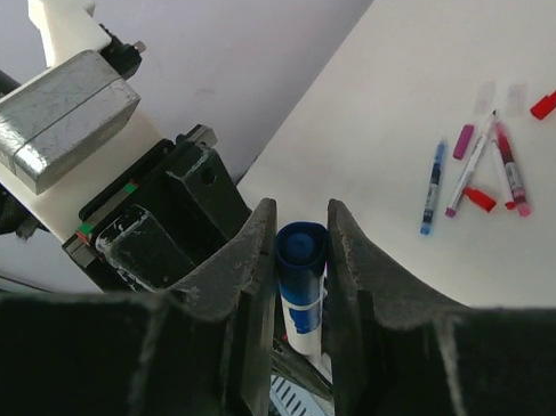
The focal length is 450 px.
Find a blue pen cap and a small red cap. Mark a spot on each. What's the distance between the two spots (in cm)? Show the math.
Blue pen cap: at (301, 242), depth ~ 12.4 cm
Small red cap: at (474, 195), depth ~ 45.2 cm
Offset across the image ~ 17.0 cm
Depth offset = 45.2 - 12.4 = 32.8 cm
Total distance = sqrt(offset across the image**2 + depth offset**2) = sqrt(17.0**2 + 32.8**2) = 36.9 cm
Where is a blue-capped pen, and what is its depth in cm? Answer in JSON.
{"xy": [432, 201], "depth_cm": 48.0}
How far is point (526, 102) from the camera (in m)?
0.470
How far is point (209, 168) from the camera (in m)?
0.188
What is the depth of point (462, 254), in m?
0.431
